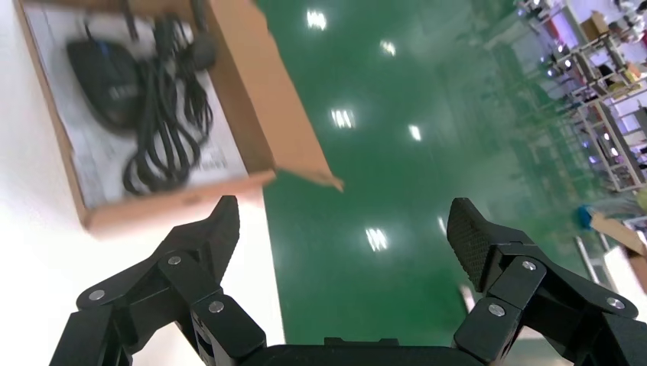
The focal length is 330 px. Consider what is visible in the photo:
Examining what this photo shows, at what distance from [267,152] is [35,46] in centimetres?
22.8

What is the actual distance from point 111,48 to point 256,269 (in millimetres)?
270

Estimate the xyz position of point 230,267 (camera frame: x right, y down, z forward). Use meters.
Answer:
(-0.093, 0.085, 0.334)

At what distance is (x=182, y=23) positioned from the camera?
398 millimetres

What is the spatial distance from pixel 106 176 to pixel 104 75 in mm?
106

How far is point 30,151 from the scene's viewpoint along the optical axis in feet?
0.895

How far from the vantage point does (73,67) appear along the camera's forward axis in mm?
313

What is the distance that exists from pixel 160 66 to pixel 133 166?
0.122 metres

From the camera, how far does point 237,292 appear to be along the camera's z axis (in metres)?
0.328

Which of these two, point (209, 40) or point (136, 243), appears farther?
point (209, 40)

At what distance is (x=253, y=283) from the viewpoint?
13.41 inches

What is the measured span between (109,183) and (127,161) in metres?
0.026

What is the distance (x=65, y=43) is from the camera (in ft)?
1.040

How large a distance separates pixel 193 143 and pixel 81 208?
0.120m

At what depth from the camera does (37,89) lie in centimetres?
29.1

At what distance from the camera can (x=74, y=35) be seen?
12.76 inches

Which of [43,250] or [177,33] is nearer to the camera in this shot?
[43,250]

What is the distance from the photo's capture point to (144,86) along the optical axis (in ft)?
1.129

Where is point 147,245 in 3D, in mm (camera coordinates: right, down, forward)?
(-158, 56, 298)

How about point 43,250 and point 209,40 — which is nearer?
point 43,250

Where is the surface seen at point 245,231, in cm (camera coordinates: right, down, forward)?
(-8.4, 5.2, 35.5)
